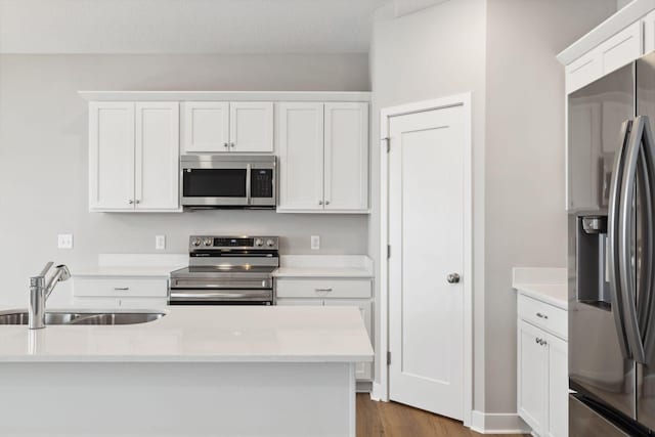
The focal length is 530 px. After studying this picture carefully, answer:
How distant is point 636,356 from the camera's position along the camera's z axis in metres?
1.51

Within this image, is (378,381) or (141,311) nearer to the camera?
(141,311)

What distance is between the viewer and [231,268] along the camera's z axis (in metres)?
4.32

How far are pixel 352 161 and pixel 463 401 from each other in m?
1.94

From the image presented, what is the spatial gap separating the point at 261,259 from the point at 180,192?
2.79ft

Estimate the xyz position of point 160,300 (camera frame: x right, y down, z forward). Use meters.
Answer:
(-1.25, 0.61, 3.93)

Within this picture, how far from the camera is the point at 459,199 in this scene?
10.9ft

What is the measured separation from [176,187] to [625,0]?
3.29 meters

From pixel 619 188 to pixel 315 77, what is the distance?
10.9ft

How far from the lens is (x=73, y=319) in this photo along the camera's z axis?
2311 mm

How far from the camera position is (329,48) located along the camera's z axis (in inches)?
174

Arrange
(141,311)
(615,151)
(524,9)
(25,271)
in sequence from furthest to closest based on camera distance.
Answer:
(25,271)
(524,9)
(141,311)
(615,151)

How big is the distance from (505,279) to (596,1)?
1749mm

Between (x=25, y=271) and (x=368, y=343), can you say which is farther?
(x=25, y=271)

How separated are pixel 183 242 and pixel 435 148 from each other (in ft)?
7.63

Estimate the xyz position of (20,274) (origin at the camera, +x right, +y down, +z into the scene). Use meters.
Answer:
(-2.66, 0.49, 4.56)

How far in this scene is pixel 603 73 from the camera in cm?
243

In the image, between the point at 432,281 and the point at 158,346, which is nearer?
the point at 158,346

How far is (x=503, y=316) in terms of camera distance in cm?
316

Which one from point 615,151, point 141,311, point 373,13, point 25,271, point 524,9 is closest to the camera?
point 615,151

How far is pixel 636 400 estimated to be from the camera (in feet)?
5.06

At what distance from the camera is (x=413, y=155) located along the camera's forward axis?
3564 mm

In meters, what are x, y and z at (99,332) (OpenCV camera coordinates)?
(-0.80, 0.40, 1.86)
